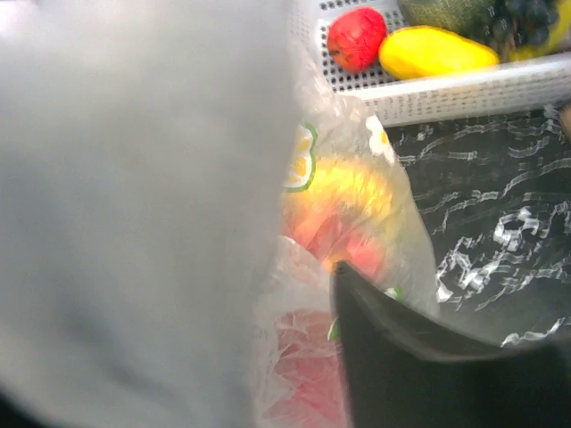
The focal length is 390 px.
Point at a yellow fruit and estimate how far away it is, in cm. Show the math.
Pixel: (424, 51)
Edge pixels: (380, 56), (480, 44)
Size in pixels = √((480 − 380)² + (56 − 44)²) = 101 px
Real size ≈ 10.0 cm
Depth = focal length × real size ÷ size in pixels = 390 × 10.0 ÷ 101 = 38.6 cm
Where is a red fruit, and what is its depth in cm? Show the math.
Pixel: (358, 28)
Edge pixels: (330, 53), (385, 26)
Size in pixels = √((385 − 330)² + (53 − 26)²) = 61 px
Real size ≈ 6.7 cm
Depth = focal length × real size ÷ size in pixels = 390 × 6.7 ÷ 61 = 42.8 cm
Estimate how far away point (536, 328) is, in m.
0.329
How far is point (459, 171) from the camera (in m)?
0.402
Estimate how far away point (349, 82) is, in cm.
47.8
